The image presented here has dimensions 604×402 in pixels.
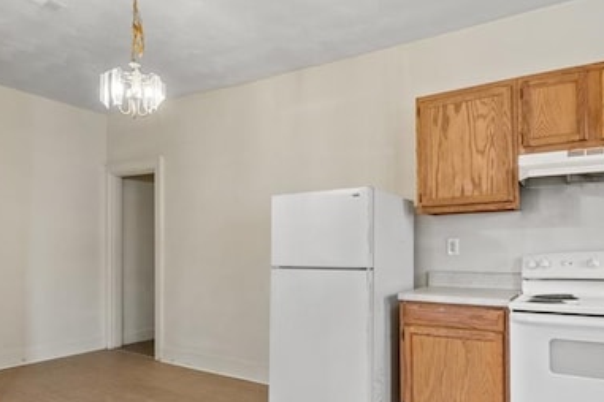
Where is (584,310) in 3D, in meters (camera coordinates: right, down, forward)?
(1.37, 0.54, 2.15)

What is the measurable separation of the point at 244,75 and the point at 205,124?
0.75 m

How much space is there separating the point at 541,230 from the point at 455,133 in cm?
82

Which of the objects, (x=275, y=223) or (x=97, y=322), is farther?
(x=97, y=322)

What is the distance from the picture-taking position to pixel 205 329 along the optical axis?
456 cm

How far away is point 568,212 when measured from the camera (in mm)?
2786

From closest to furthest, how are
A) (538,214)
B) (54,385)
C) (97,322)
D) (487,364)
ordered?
(487,364) < (538,214) < (54,385) < (97,322)

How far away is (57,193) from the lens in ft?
16.8

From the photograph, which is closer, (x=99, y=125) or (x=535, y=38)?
(x=535, y=38)

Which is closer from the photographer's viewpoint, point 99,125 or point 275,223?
point 275,223

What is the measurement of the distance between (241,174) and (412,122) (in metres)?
1.74

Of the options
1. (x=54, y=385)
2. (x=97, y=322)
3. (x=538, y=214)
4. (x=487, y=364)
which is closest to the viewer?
(x=487, y=364)

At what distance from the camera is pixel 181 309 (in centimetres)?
478

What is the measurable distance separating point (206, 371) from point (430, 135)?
3.11m

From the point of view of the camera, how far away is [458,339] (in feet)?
8.30

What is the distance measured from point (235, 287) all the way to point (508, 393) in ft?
8.78

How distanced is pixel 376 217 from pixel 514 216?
3.16 ft

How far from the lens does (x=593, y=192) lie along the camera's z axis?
2.72m

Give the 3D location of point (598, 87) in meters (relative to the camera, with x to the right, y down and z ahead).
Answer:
(1.59, -0.60, 2.49)

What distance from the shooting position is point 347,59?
152 inches

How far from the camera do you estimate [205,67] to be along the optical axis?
4.14m

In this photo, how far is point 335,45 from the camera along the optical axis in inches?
144

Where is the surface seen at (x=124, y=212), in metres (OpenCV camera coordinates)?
(-2.15, 0.17, 5.76)
